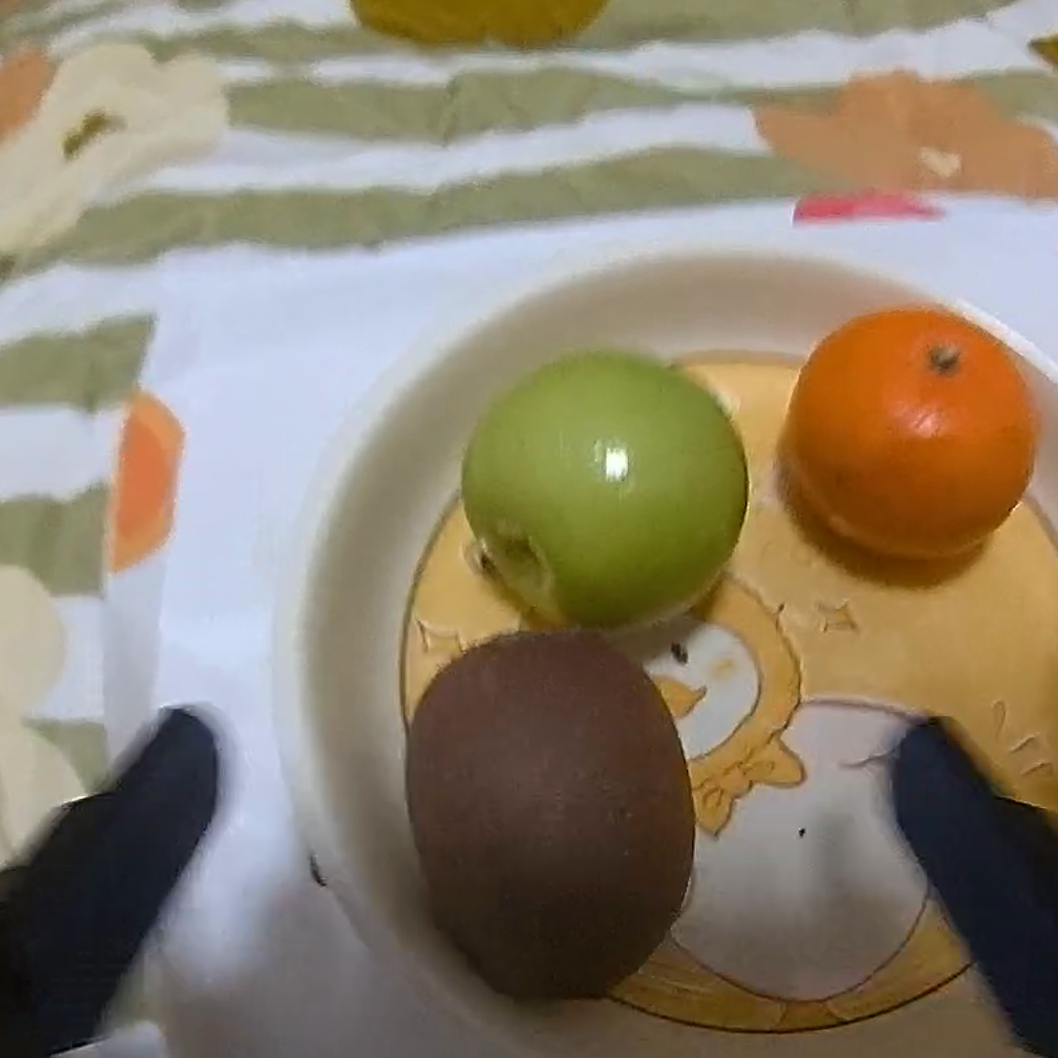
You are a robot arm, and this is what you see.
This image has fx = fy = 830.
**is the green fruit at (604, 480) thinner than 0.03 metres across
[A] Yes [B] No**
B

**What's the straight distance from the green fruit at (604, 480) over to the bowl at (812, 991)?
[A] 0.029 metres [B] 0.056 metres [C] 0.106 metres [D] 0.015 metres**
C

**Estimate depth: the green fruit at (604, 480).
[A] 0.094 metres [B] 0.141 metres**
B

